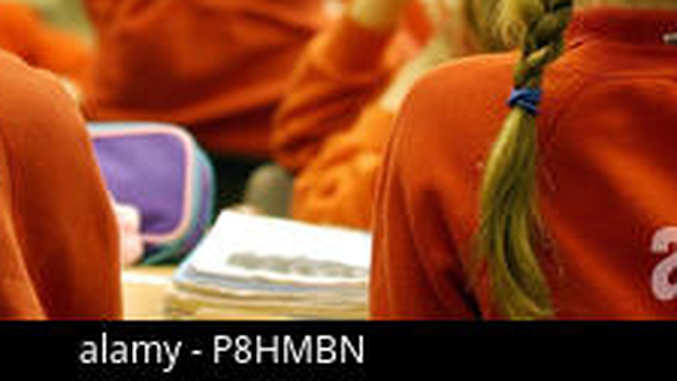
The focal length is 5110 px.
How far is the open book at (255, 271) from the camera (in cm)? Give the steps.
Endpoints: (176, 269), (369, 274)
Real span ~ 13.4 cm
Span in pixels = sqrt((369 - 176)**2 + (274 - 269)**2) = 193 px
Depth = focal length * real span / span in pixels = 5110 * 13.4 / 193 = 354.8 cm
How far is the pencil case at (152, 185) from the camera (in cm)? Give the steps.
Endpoints: (152, 123), (152, 264)
Real span ~ 10.4 cm
Span in pixels = 264 - 123 = 141 px
Depth = focal length * real span / span in pixels = 5110 * 10.4 / 141 = 376.9 cm
